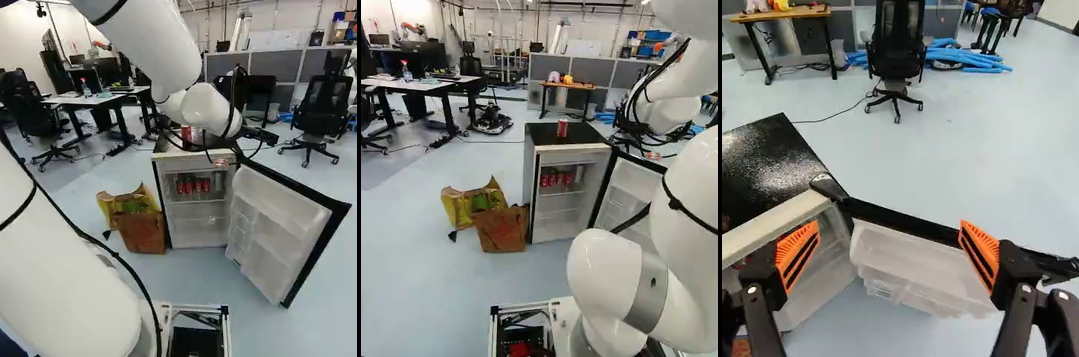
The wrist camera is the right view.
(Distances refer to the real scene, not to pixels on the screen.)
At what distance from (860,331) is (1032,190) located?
1548 millimetres

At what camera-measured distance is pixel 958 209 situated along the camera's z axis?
1312mm

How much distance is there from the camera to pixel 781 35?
234.0cm

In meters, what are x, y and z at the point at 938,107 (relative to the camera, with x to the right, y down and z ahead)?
(0.441, -0.837, 2.181)

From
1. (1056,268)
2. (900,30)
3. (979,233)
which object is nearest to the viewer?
(979,233)

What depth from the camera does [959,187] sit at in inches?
56.80

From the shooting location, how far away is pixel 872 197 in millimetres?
1326

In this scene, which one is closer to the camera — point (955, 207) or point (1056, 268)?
point (1056, 268)

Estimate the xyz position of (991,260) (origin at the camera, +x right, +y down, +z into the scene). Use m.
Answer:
(0.064, 0.057, 0.127)

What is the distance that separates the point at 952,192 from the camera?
1410mm

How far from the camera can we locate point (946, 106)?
2.21m

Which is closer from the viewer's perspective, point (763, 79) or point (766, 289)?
point (766, 289)

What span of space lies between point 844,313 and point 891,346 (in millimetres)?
276

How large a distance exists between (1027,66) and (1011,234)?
3.19 metres

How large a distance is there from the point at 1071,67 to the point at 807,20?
423.2 cm

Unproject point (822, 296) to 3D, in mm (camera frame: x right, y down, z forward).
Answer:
(-399, 609, 859)

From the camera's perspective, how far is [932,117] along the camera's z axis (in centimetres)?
203.6

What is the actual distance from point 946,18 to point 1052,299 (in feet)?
12.59

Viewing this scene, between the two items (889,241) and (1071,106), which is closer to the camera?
(889,241)

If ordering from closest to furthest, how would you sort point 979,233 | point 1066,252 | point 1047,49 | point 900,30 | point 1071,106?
point 979,233 < point 1066,252 < point 900,30 < point 1071,106 < point 1047,49

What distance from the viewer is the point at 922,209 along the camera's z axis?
4.228ft

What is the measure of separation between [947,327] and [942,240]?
2.687ft

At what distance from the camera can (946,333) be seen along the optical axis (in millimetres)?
852
